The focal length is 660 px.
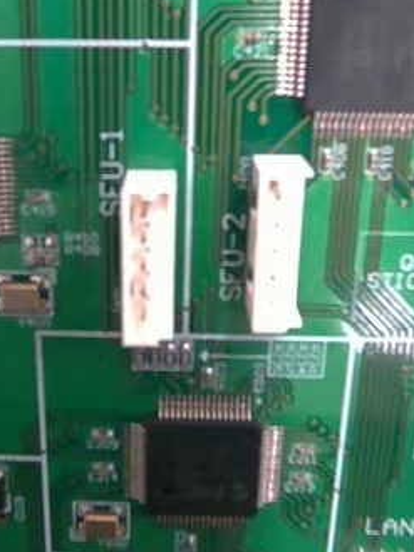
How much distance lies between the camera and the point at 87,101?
48 millimetres

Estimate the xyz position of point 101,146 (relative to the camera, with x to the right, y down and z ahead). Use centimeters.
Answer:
(-0.8, -1.0, 4.9)

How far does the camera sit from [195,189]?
0.166 feet

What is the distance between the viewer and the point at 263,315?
49mm

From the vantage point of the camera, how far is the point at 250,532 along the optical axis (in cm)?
6.4

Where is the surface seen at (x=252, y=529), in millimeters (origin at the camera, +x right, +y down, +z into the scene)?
(4, 23, 64)

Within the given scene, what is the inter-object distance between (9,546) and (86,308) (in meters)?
0.026

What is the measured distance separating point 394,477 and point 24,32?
4.9 cm

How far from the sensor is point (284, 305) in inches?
1.96

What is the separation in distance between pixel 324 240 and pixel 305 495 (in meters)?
0.024

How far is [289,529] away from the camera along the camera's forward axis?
6.4 cm

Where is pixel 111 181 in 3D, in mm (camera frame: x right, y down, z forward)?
(-7, -7, 50)

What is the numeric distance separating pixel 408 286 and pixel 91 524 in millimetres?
35

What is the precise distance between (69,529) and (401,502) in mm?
30

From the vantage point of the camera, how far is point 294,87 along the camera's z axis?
0.048 meters

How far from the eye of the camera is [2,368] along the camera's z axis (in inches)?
2.20

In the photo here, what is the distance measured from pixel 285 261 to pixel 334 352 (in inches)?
0.46

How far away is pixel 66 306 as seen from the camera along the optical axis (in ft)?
0.177
